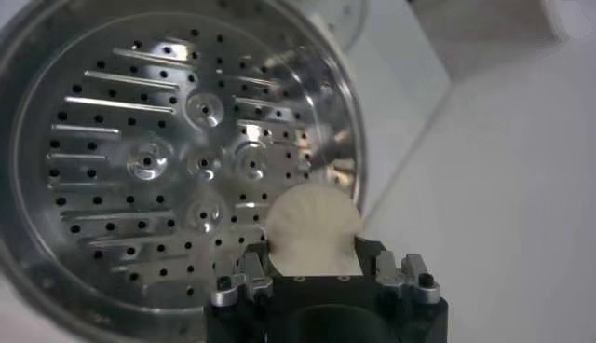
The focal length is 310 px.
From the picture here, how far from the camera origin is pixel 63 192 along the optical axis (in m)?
0.243

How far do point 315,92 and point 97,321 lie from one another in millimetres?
283

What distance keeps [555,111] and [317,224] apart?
0.507m

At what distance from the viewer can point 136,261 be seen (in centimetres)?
27.4

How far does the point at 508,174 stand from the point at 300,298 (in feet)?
1.541

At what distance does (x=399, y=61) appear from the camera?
642mm

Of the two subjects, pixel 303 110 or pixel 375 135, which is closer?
pixel 303 110

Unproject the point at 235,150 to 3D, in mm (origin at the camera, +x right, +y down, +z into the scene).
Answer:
(-67, -27, 316)

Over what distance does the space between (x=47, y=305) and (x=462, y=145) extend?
631 mm

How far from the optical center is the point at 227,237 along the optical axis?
313 millimetres

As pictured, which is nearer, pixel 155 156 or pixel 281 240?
pixel 281 240

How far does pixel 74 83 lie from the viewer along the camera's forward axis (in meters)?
0.247

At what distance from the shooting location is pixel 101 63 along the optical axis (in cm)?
25.7

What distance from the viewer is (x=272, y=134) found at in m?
0.338

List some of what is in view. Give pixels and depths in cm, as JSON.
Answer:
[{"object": "baozi", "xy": [312, 230], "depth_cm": 23.9}, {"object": "perforated steel tray", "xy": [167, 158], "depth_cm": 28.3}]

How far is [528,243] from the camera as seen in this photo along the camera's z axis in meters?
0.391

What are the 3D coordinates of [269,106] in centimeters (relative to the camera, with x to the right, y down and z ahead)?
(-3.4, -7.7, 33.8)

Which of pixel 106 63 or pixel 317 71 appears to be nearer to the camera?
pixel 106 63
